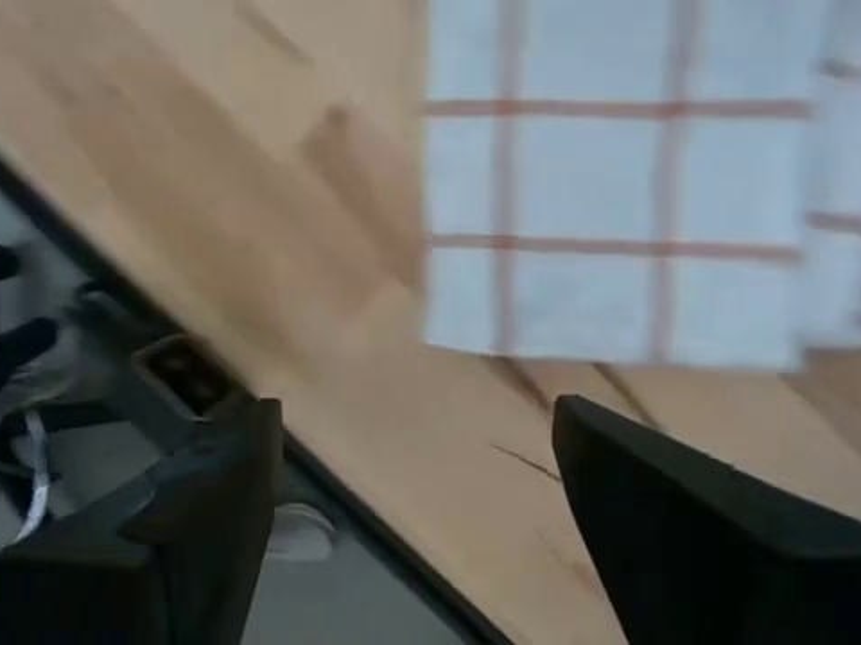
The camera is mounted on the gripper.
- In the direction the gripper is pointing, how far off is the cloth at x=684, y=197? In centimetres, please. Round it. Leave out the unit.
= 12
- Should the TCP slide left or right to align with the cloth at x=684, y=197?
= right
